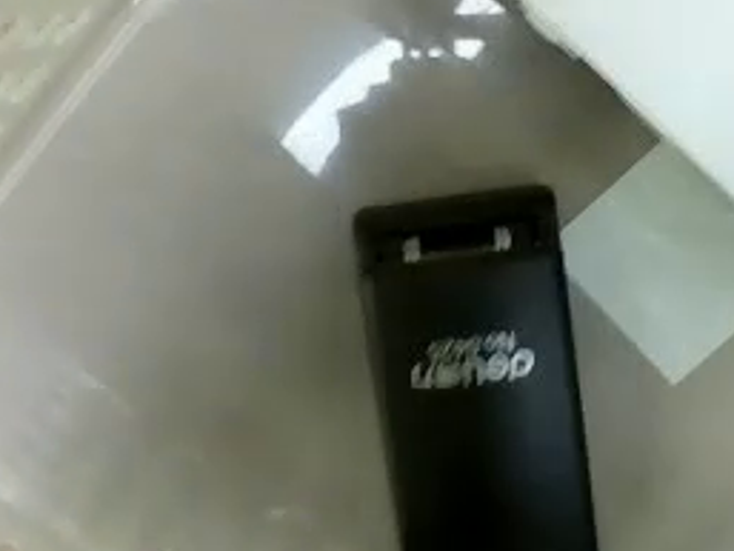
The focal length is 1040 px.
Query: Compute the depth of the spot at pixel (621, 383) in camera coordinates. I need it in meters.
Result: ~0.182 m
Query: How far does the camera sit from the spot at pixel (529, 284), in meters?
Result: ~0.146 m
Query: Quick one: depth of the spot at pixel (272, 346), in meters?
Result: ~0.182 m
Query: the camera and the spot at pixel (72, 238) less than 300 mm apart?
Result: yes
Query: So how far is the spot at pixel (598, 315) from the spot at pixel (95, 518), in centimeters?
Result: ~10.2 cm
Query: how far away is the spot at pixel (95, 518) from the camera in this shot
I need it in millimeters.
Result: ~192 mm
